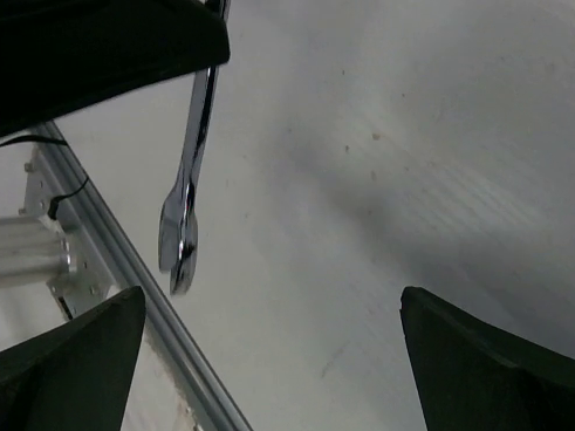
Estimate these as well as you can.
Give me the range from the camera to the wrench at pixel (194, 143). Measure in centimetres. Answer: roughly 17.4cm
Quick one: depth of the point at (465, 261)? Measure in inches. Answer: roughly 6.7in
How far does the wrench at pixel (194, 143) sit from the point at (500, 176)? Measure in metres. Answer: roughly 0.110m
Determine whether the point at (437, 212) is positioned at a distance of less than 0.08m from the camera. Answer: no
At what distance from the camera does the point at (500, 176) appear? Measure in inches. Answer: roughly 6.3in
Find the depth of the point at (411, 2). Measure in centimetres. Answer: roughly 17.7cm
